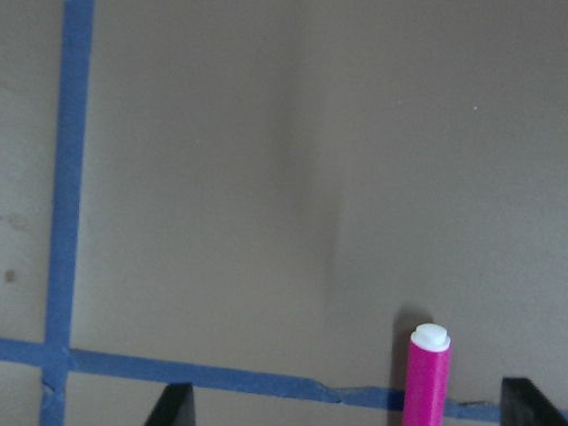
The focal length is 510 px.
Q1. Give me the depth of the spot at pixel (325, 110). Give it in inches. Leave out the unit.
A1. 7.3

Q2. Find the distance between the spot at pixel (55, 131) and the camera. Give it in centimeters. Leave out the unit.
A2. 18.7

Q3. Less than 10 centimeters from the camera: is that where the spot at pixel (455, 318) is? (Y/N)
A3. N

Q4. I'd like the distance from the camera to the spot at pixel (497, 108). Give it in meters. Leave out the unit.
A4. 0.184

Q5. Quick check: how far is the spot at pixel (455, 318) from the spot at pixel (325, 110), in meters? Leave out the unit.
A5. 0.098

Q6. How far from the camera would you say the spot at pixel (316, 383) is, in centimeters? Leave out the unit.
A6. 21.0

